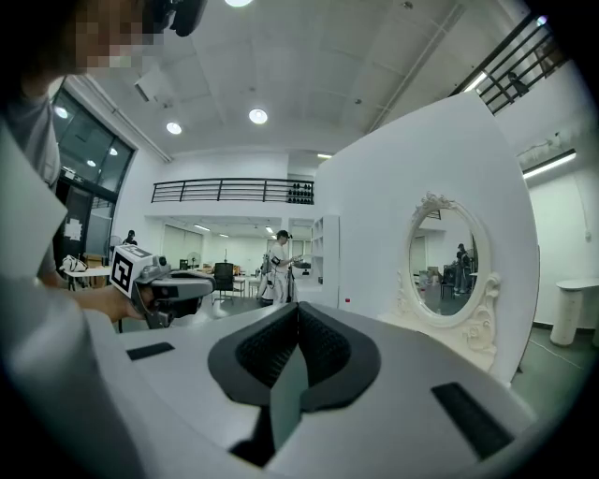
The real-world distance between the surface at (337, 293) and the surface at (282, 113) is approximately 5.52 metres.
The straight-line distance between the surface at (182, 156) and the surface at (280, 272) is 6.03 metres.
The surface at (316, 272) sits 2.52 metres from the camera.
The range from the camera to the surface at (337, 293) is 1.94 metres.
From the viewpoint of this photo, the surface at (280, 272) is 3.01 metres away.
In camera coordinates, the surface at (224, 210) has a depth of 4.01 metres.
